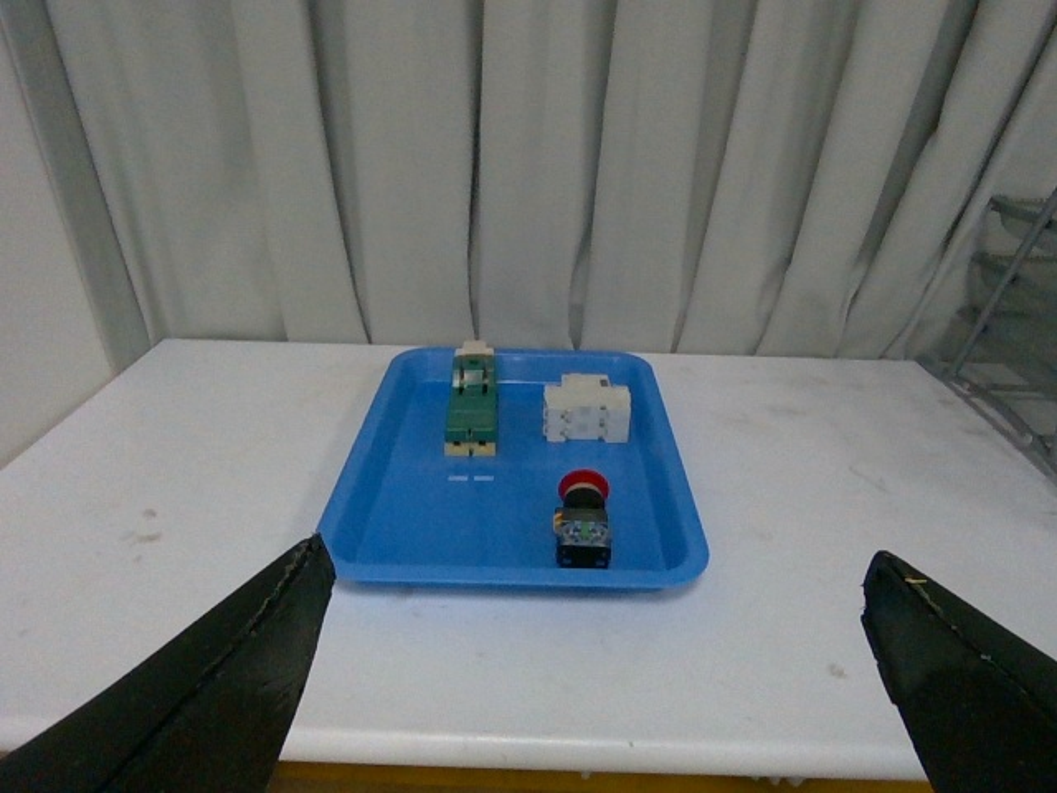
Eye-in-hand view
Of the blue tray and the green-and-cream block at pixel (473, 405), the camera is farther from the green-and-cream block.
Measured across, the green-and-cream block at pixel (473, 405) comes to 4.5cm.
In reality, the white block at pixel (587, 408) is 7.5cm wide.
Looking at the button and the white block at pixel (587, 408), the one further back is the white block.
